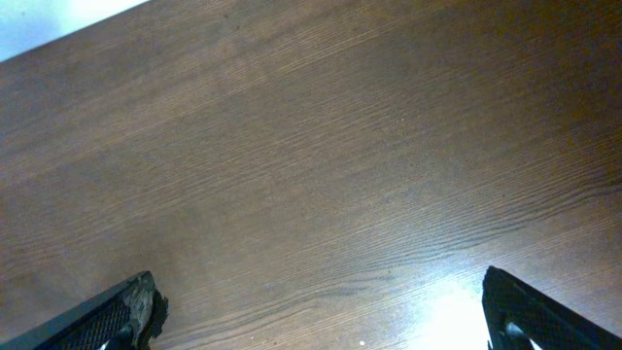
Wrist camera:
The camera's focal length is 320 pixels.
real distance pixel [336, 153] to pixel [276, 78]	0.116 m
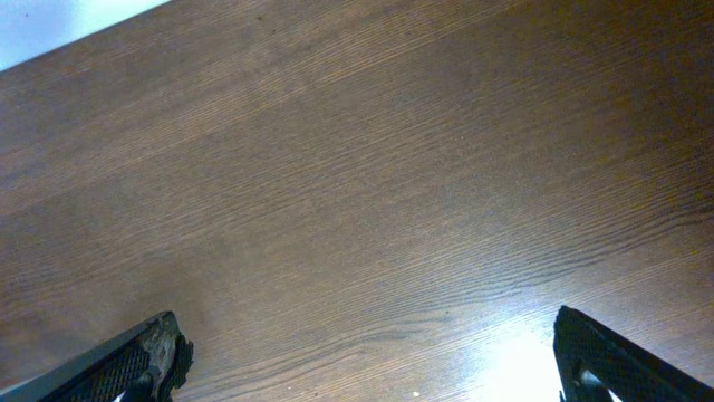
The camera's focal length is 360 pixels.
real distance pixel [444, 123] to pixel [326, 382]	0.296 m
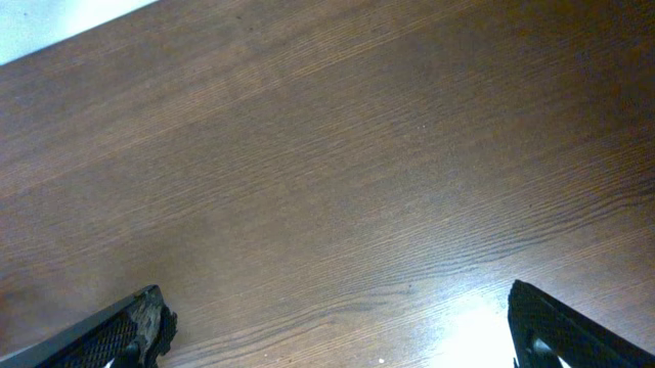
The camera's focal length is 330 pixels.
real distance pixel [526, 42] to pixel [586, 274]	0.269 m
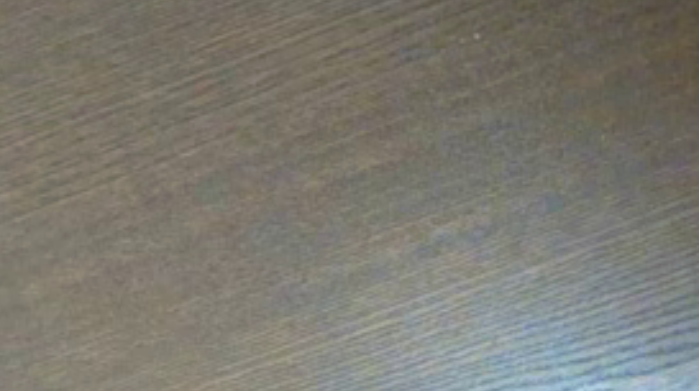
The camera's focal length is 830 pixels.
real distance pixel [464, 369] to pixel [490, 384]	0.013 m
